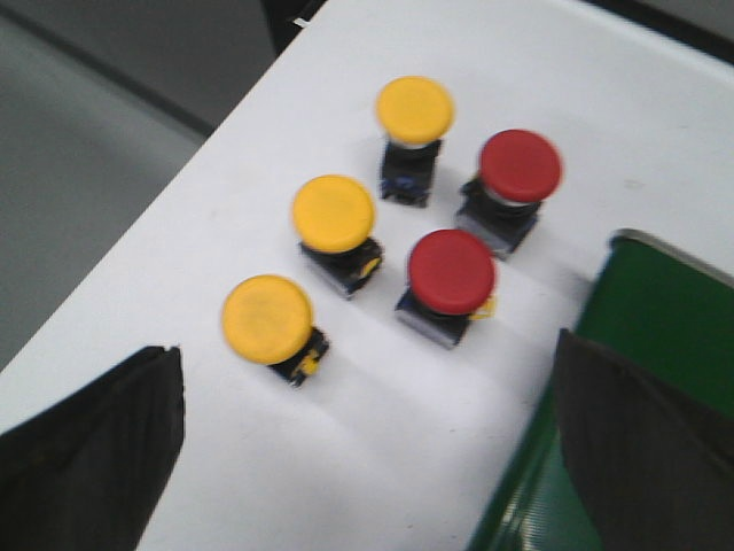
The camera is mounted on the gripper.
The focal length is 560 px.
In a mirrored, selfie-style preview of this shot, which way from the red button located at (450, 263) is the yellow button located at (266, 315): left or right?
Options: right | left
right
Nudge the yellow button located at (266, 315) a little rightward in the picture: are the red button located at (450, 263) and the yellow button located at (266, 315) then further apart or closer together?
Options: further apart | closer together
closer together
